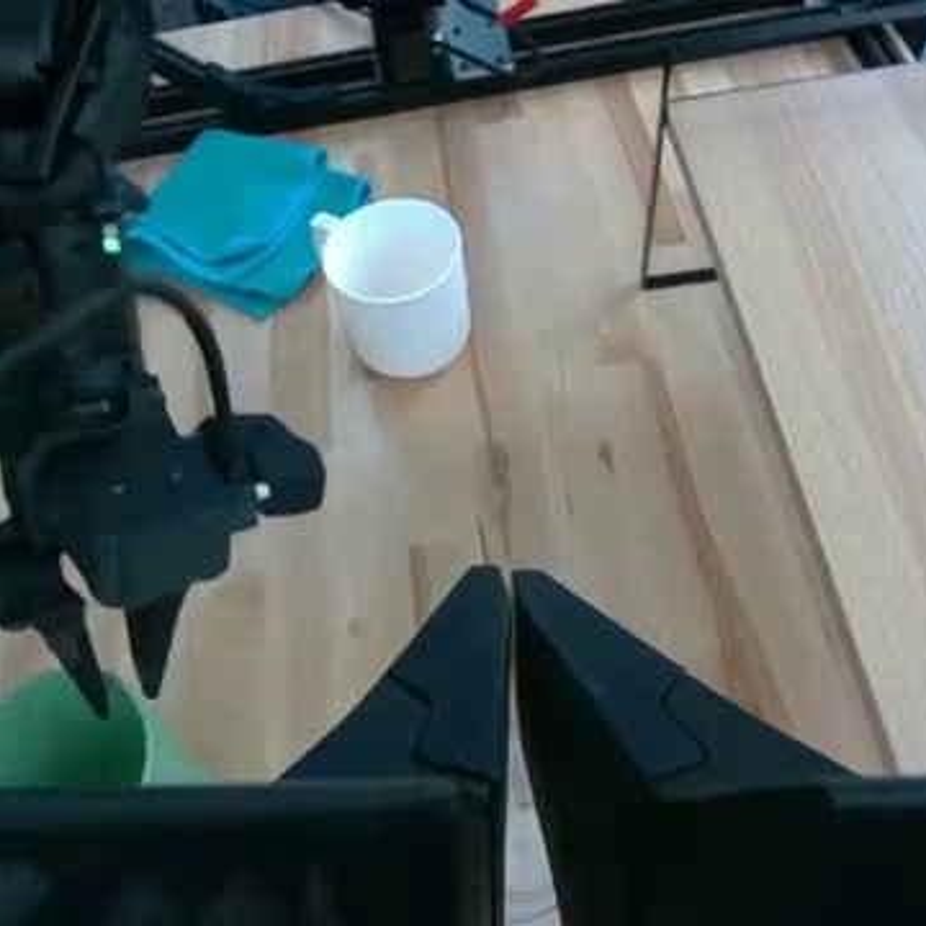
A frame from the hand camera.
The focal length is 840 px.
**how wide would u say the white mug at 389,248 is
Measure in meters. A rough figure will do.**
0.08

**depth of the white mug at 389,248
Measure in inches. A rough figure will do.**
21

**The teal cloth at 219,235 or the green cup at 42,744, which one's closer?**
green cup

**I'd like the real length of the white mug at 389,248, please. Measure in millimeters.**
114

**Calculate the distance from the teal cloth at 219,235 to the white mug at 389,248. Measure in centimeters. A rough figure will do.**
18

